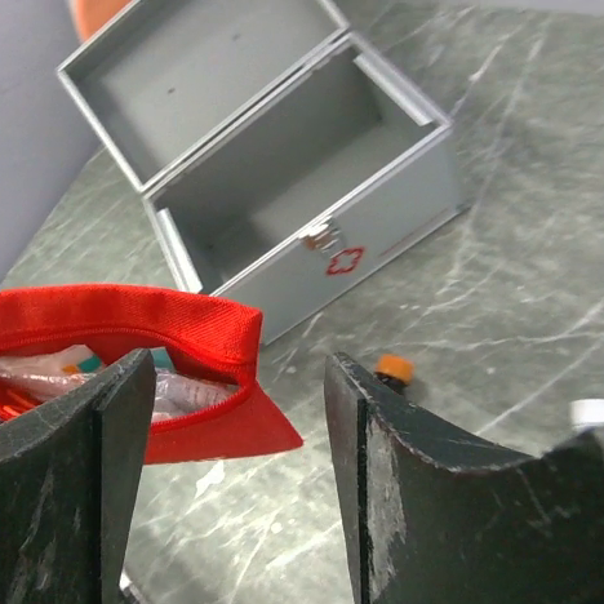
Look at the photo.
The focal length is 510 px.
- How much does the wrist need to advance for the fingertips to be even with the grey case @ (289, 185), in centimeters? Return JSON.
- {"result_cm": 38.1}
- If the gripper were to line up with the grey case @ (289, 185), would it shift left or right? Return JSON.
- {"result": "right"}
